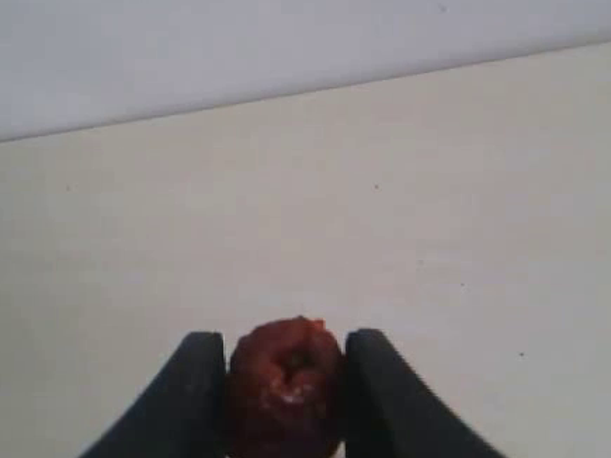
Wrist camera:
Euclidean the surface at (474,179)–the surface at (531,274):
53 millimeters
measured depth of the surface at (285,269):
358 millimeters
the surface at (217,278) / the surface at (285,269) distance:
44 millimeters
